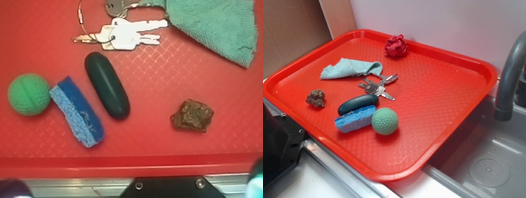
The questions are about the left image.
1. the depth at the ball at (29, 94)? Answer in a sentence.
In camera coordinates, the ball at (29, 94) has a depth of 25.1cm.
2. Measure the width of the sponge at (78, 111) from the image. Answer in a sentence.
The true width of the sponge at (78, 111) is 2.5cm.
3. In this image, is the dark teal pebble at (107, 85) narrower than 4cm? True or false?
true
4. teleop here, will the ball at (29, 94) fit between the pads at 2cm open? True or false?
false
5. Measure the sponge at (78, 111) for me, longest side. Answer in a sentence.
Based on the photo, the length of the sponge at (78, 111) is estimated at 6.6cm.
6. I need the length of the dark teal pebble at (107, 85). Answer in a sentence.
The overall length of the dark teal pebble at (107, 85) works out to 7.1cm.
